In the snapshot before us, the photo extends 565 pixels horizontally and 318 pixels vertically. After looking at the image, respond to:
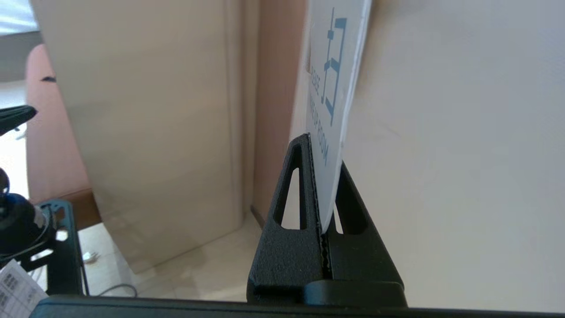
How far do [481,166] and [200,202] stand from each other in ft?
2.765

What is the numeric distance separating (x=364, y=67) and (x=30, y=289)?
434 millimetres

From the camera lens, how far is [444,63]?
23.2 centimetres

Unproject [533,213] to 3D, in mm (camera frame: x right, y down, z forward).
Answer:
(201, 42, 222)

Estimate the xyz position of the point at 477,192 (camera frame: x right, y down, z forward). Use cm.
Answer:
(17.7, 2.9, 25.3)

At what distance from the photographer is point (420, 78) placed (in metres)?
0.255

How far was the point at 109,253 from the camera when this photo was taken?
3.369ft

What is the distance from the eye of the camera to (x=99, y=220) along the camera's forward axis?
2.514 feet

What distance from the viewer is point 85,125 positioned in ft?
1.959

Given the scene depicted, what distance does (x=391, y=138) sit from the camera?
1.015ft

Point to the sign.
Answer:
(331, 101)

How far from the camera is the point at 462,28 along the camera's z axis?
0.212 m

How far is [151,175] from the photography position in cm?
77.4

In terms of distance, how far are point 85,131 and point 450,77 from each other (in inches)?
26.60

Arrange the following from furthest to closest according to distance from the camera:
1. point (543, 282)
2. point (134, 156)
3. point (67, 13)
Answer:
point (134, 156) → point (67, 13) → point (543, 282)

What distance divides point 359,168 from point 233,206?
76.1 centimetres

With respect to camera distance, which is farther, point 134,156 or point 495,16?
point 134,156
